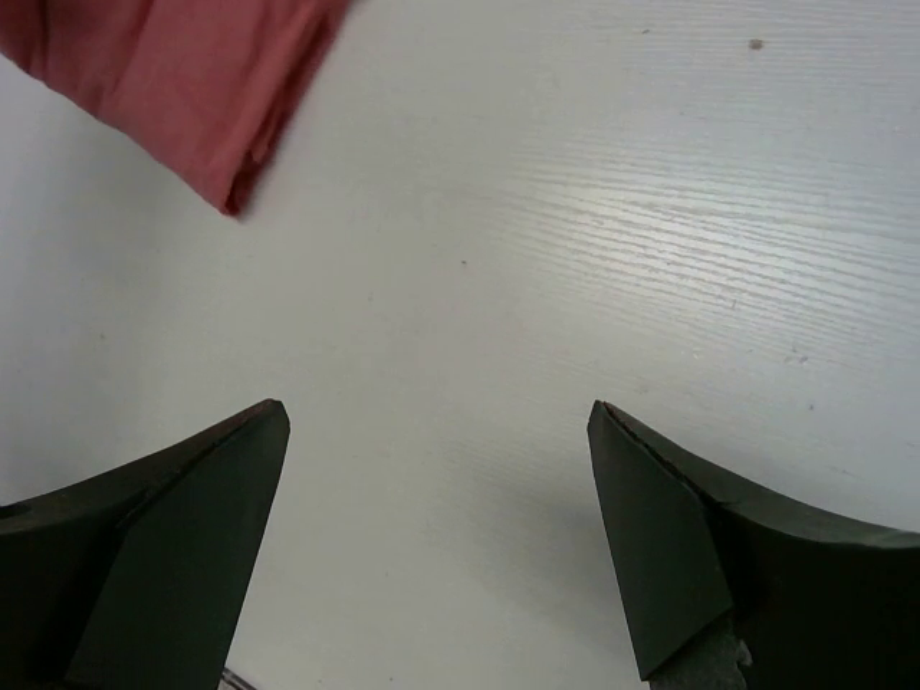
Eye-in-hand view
Input: Quick one: is the red t-shirt seen at (173, 72) leftward of the tool tip?
Output: yes
Input: How far is the red t-shirt seen at (173, 72) beyond where the jaws currently end, along the gripper axis? [centimeters]
Output: 33.6 cm
